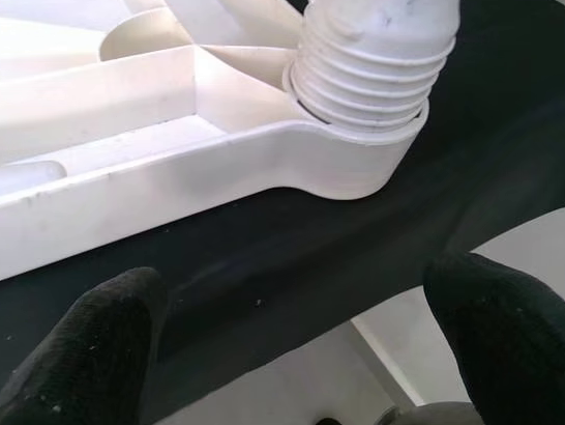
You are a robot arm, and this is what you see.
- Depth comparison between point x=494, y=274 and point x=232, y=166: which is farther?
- Point x=232, y=166, it's more distant.
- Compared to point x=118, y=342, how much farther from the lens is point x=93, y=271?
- The gap is 10.4 cm.
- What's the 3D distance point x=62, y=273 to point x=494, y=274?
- Straight line: 16.0 cm.
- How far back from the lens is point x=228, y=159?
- Approximately 18.2 cm.
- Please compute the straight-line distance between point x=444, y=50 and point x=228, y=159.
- About 9.5 cm, straight-line.
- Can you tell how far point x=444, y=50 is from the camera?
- Around 16.4 cm.
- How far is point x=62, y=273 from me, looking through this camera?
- That's 17.2 cm.
